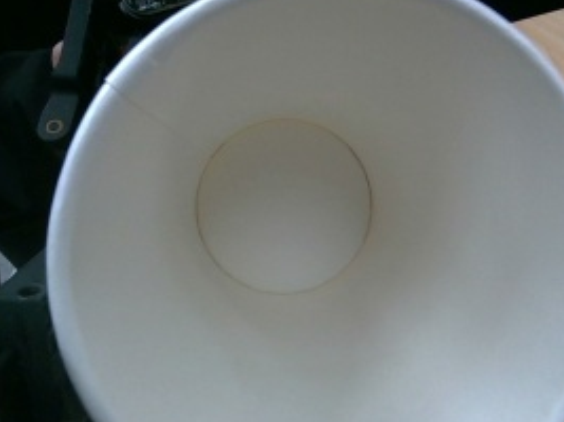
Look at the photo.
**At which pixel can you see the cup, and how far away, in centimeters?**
(286,203), 12.3 centimetres

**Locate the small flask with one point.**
Can't see any small flask.

